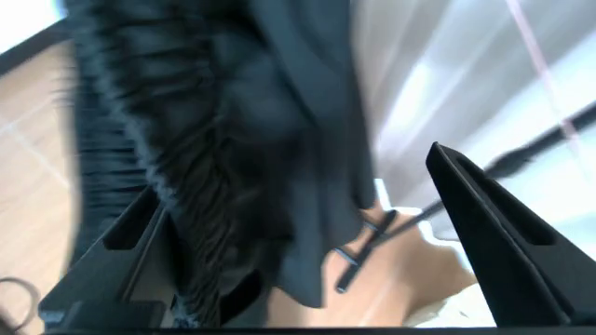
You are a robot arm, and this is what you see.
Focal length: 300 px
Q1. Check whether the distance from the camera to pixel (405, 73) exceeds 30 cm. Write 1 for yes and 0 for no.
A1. 1

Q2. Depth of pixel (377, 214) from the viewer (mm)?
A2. 1290 mm.

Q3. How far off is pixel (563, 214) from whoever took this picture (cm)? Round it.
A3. 76 cm.

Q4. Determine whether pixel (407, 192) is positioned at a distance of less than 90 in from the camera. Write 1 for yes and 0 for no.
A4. 1

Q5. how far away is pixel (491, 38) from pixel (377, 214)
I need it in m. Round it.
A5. 0.84 m.

